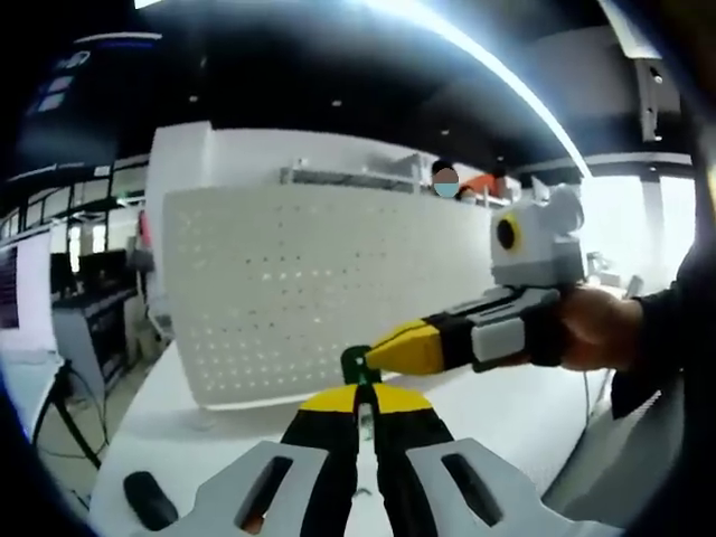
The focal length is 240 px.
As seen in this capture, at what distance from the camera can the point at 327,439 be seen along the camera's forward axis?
0.210 ft

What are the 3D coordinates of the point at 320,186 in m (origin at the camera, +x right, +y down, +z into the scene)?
(-0.066, -0.141, 0.361)

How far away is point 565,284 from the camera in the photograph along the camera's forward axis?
114 millimetres

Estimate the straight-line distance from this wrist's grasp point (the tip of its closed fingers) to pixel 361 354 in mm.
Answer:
23

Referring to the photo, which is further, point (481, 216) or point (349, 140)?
point (349, 140)

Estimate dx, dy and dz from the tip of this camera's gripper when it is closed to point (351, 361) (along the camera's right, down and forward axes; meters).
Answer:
(-0.004, 0.006, 0.022)

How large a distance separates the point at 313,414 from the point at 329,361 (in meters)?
0.340

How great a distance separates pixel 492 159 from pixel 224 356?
4.552m

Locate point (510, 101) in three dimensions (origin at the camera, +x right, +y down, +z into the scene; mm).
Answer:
(1843, -2128, 1903)

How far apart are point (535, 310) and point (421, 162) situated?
307.8 centimetres

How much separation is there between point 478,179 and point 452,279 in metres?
4.247

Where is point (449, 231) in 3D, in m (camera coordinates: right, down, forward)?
(0.193, -0.094, 0.494)

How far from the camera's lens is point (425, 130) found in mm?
2728

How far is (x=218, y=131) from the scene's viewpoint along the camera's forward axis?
7.032 ft

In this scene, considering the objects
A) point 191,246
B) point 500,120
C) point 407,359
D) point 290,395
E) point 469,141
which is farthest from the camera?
point 469,141

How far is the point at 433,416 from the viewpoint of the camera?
7.4 cm

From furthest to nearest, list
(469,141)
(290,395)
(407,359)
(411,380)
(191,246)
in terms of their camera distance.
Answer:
(469,141)
(411,380)
(290,395)
(191,246)
(407,359)

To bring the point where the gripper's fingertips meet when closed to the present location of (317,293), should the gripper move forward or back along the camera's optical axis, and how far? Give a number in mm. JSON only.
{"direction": "forward", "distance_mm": 255}

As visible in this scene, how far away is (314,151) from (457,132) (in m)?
1.987

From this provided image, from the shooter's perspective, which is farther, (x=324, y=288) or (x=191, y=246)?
(x=324, y=288)

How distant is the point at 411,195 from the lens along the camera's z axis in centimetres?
44.0

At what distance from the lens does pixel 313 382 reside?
15.45 inches

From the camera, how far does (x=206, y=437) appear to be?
241 mm

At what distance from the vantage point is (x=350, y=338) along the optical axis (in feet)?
1.363

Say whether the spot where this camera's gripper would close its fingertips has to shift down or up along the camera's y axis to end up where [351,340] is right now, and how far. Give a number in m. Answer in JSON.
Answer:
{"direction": "down", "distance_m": 0.070}

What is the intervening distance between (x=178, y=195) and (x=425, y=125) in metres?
3.203

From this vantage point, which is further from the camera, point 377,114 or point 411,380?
point 377,114
